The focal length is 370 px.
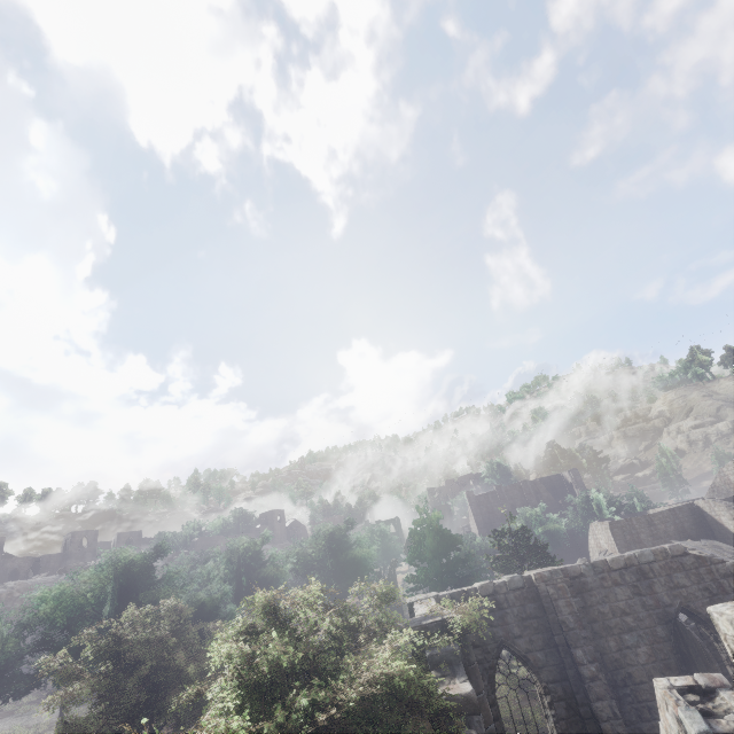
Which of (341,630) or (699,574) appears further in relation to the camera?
(699,574)

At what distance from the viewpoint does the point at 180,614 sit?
71.8 ft

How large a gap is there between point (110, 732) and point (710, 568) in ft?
87.6

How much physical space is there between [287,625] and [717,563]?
643 inches

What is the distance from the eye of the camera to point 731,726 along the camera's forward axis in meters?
6.86

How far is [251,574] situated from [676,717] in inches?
1593

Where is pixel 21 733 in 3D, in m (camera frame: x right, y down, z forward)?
(-28.96, 30.69, 30.73)

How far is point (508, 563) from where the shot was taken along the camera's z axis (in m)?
22.3

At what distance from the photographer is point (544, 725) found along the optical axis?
61.5ft

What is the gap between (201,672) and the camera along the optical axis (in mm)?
20531

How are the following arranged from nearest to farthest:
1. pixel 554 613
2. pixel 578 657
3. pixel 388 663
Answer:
pixel 388 663 → pixel 578 657 → pixel 554 613

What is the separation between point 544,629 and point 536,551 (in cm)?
823

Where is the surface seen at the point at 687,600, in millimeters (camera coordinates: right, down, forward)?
(11894, 8660, 13617)

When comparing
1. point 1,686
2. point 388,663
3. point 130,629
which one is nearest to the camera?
point 388,663

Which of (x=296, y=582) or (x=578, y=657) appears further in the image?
(x=296, y=582)

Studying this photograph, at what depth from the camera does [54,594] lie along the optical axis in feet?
93.0

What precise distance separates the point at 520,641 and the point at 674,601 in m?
5.99

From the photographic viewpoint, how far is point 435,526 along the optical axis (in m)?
30.1

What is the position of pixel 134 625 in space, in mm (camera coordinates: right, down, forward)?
(-12083, 13455, 19094)

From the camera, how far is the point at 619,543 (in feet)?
121

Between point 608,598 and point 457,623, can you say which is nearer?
point 457,623

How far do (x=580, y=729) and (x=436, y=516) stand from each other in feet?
59.3

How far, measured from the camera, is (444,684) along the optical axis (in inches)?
328
